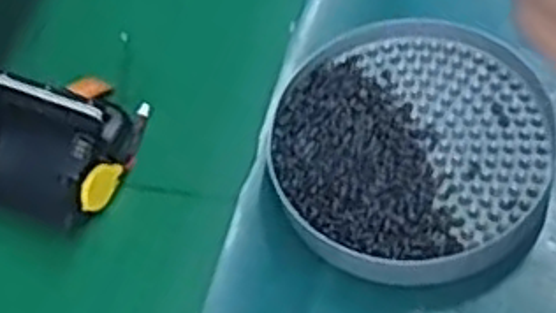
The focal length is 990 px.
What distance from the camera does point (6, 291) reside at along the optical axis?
410 mm

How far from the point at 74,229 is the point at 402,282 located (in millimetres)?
140

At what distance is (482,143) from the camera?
0.396 metres

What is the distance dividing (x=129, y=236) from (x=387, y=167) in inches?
4.42

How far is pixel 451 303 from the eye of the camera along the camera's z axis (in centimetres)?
36.9

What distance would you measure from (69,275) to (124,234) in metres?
0.027

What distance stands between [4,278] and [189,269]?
7.5 cm

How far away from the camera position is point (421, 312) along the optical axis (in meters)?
0.370

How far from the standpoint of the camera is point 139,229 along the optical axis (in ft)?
1.374

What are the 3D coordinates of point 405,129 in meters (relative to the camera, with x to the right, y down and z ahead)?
(0.052, -0.011, 0.402)

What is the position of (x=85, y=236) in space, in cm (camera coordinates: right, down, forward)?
(-8.0, 3.3, 41.8)

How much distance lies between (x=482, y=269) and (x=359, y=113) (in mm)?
82

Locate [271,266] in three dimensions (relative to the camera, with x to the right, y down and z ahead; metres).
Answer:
(-0.002, 0.043, 0.386)

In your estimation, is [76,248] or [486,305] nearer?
[486,305]

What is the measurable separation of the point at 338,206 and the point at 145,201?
0.309ft

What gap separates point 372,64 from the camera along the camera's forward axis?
0.423 m

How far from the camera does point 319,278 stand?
0.382m

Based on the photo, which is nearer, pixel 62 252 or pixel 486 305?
pixel 486 305

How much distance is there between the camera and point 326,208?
38.0 cm

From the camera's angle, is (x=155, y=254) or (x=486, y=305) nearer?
(x=486, y=305)

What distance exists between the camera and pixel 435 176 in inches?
15.35
